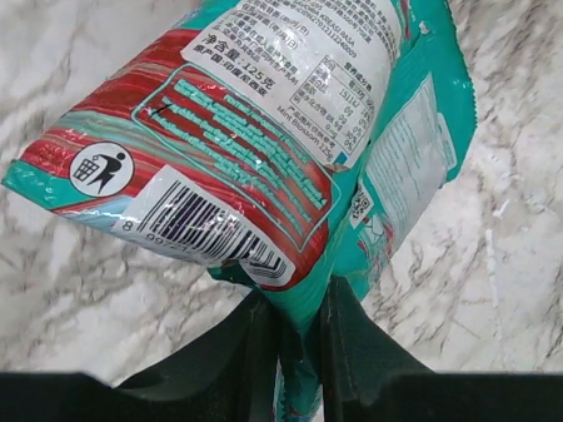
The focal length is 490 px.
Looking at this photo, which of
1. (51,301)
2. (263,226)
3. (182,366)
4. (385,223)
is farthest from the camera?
(51,301)

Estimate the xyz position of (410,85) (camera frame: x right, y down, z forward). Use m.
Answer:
(0.043, -0.041, 0.160)

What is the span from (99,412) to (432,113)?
0.16m

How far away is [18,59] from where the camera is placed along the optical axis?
14.67 inches

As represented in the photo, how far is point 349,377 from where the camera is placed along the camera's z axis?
7.4 cm

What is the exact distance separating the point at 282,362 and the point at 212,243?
47 mm

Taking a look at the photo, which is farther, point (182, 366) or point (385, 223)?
point (385, 223)

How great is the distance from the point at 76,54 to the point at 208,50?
0.978 feet

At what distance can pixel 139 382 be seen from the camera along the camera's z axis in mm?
73

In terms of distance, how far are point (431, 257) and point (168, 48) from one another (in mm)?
307

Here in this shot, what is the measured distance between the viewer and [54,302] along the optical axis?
1.195 ft

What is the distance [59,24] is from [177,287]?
0.21 m

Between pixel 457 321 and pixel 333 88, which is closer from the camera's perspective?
pixel 333 88

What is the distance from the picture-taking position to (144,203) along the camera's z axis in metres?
0.10

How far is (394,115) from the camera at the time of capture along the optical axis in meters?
0.16

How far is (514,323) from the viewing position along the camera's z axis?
0.38m

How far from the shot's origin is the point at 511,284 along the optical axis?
1.255 feet

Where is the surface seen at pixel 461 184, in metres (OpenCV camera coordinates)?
(0.145, -0.021, 0.385)

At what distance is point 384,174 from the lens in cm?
15.7

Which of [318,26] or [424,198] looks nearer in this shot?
[318,26]

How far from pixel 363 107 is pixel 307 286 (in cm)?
4.9

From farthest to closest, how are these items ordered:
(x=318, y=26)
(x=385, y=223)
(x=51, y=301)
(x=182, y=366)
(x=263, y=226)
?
(x=51, y=301), (x=385, y=223), (x=318, y=26), (x=263, y=226), (x=182, y=366)

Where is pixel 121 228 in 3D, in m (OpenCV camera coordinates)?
(-0.032, 0.004, 0.101)
